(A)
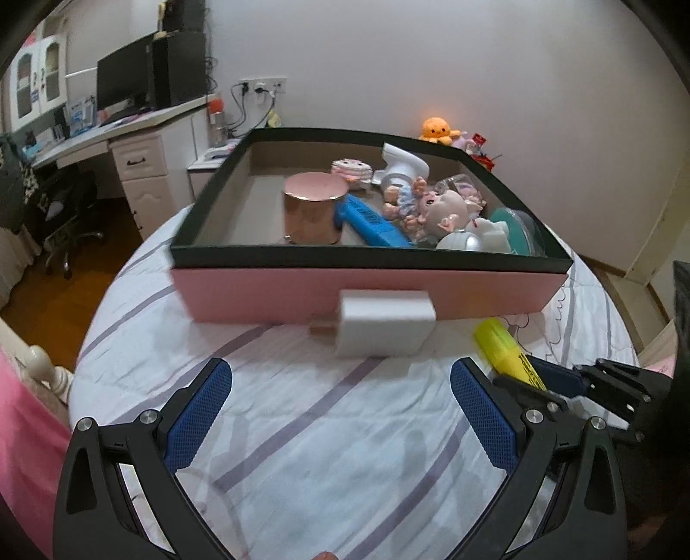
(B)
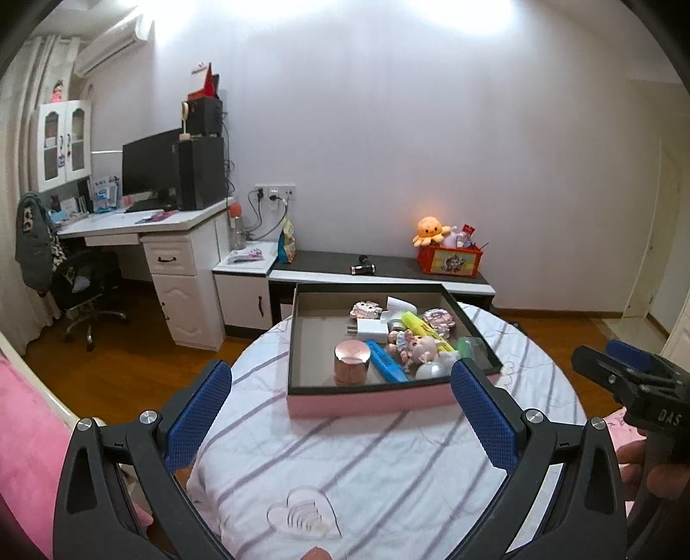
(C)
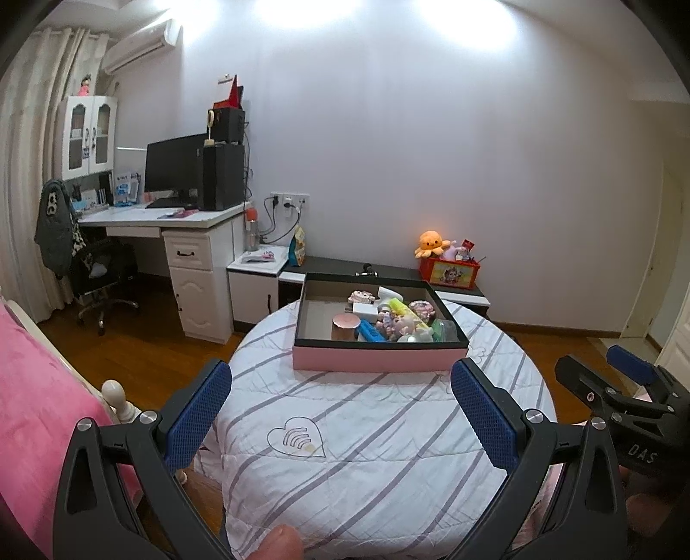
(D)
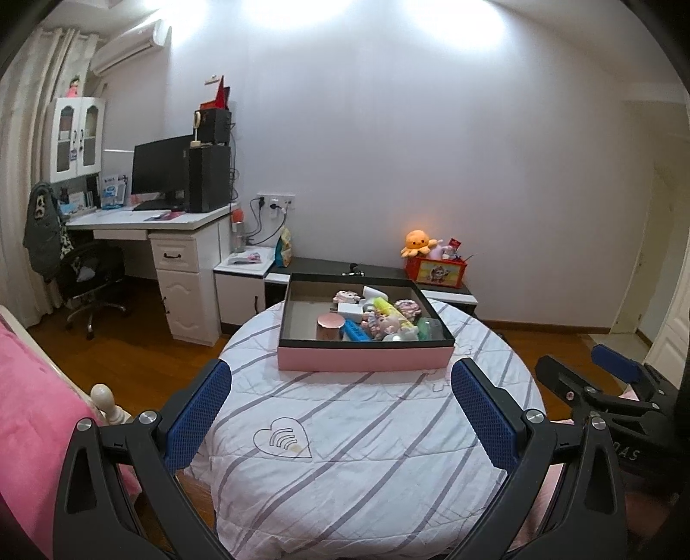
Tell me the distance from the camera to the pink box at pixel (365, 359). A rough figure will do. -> 0.38 m.
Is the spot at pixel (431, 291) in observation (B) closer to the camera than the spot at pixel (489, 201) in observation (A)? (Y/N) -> N.
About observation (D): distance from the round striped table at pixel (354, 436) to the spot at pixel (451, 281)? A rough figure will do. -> 1.35 m.
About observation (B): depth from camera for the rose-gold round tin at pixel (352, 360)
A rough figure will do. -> 0.31 m.
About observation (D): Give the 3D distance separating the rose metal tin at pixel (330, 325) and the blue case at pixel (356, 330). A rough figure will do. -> 0.07 m.
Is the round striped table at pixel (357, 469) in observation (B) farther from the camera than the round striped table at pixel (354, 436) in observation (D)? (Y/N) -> N.
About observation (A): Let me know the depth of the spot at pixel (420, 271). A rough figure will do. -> 0.14 m.
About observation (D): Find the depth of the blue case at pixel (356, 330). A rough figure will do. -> 0.47 m.
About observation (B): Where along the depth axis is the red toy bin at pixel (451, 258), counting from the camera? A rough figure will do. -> 1.31 m.
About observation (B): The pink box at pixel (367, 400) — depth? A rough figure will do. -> 0.28 m.
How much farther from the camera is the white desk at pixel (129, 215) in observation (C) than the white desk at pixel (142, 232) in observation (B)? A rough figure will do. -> 0.24 m.
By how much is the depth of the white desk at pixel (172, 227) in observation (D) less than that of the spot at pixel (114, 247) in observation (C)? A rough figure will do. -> 0.26 m.
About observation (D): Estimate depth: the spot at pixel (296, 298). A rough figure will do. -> 0.57 m.
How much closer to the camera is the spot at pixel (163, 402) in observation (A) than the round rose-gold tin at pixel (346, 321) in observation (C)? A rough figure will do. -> 0.31 m.
